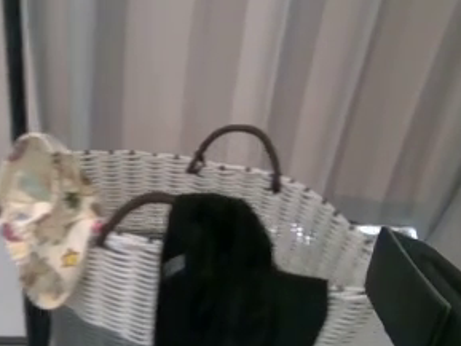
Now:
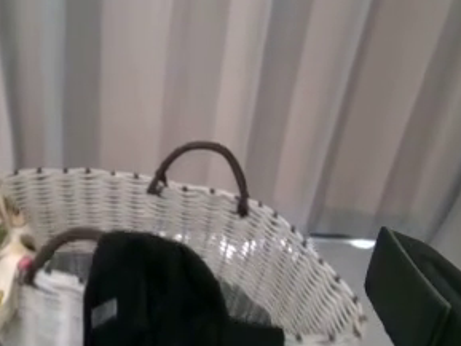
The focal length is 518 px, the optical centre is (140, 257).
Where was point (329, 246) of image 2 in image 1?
hidden
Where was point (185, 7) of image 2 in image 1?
[207, 4]
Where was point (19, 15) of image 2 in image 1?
[50, 12]
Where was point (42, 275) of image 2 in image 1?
[113, 236]
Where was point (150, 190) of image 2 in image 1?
[189, 170]
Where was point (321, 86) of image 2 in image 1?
[333, 79]
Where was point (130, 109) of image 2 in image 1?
[152, 101]
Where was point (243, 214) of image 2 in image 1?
[276, 190]
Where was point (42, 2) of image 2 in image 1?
out of view
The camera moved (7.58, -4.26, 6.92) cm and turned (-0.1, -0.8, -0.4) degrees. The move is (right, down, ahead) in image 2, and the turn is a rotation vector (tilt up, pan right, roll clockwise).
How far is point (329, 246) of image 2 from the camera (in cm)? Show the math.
Same point in image 1: hidden, so can't triangulate
Depth by eye: about 141.7 cm
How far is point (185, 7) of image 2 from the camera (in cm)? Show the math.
Same point in image 1: (207, 4)
Lens distortion: small
With the camera's turn undone = (207, 4) rotated by (0.1, 0.8, 0.4) degrees = (216, 3)
Parallax in x = 216 - 185 = 31 px
Pixels from centre = 216 - 140 = 76 px
Depth = (focal length * move right - pixels from centre * move ahead) / parallax = (518 * 7.58 - 76 * 6.92) / 31 = (3926.44 - 525.92) / 31 = 3400.52 / 31 = 109.7 cm
